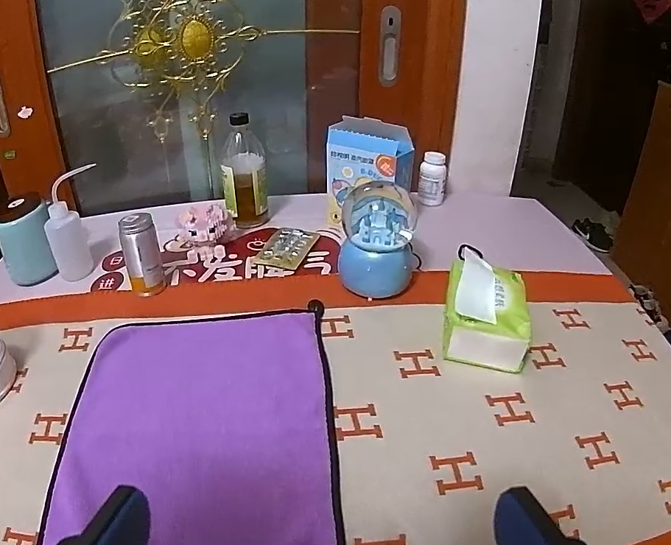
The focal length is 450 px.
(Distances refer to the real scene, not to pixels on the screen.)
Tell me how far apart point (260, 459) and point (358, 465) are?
94mm

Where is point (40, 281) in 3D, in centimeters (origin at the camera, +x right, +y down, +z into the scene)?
(-49.8, -0.7, 65.2)

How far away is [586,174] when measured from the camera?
294.7 centimetres

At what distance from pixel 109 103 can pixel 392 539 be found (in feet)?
2.906

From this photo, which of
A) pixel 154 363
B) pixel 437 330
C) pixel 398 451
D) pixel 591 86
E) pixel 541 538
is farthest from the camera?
pixel 591 86

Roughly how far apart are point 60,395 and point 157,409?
142 mm

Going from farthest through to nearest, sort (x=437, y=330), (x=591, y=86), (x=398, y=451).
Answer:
(x=591, y=86) > (x=437, y=330) > (x=398, y=451)

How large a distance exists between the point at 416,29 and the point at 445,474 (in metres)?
0.754

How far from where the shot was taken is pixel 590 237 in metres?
2.322

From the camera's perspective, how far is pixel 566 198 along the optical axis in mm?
2932

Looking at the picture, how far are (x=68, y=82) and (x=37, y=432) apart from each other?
0.682 meters

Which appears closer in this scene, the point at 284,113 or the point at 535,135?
the point at 284,113

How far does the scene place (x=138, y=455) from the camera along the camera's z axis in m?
0.387

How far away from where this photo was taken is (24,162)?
784mm

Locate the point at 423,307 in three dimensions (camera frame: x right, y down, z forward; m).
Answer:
(0.119, 0.045, 0.602)

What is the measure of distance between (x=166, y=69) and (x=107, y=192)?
0.991 ft

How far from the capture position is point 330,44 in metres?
0.789

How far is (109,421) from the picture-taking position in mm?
419

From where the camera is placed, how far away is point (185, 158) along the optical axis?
0.892 m

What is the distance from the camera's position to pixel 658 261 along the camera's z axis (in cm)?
184.1

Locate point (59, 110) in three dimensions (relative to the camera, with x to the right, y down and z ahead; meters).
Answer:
(-0.547, -0.359, 0.755)

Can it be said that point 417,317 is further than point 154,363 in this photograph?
Yes
